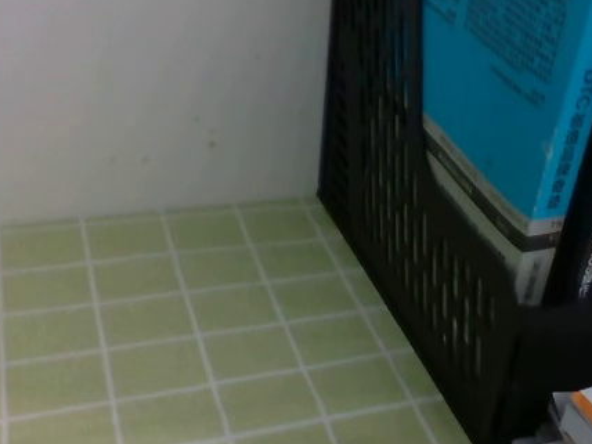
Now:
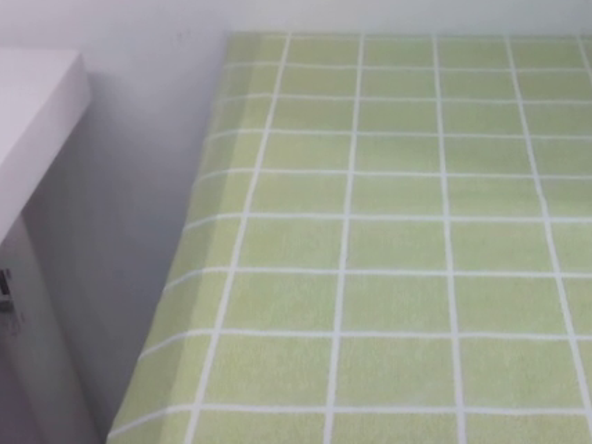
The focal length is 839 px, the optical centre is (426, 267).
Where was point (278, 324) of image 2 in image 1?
out of view
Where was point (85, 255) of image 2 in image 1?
out of view
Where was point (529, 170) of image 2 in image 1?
[105, 395]
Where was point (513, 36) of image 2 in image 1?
[91, 218]
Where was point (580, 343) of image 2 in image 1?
out of view
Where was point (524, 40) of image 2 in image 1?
[103, 222]
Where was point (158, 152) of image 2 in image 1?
out of view
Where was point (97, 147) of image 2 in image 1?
out of view
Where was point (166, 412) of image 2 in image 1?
out of view
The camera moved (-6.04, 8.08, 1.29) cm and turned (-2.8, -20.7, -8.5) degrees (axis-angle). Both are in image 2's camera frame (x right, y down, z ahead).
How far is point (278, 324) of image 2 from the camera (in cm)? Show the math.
Same point in image 1: out of view, so can't triangulate
Estimated depth ≈ 34.4 cm
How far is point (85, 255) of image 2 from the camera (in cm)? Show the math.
Same point in image 1: out of view, so can't triangulate
Estimated depth ≈ 66.3 cm
